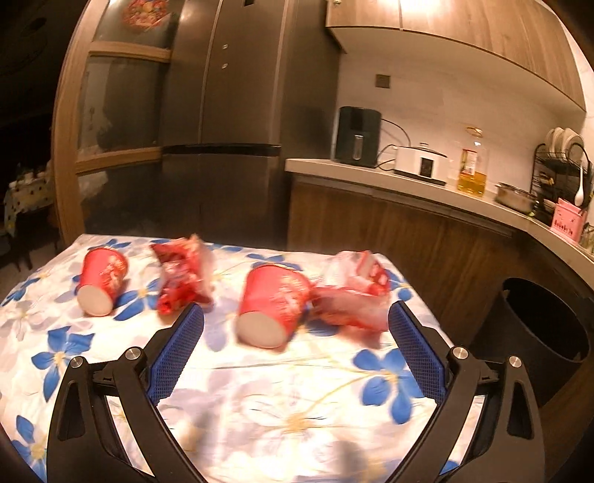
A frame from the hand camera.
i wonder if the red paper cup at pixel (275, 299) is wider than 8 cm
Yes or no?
No
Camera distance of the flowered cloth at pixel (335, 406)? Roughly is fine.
16 cm.
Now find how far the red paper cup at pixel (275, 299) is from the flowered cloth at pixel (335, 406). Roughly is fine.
12 cm or so.
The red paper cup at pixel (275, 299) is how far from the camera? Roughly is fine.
22 cm from the camera.
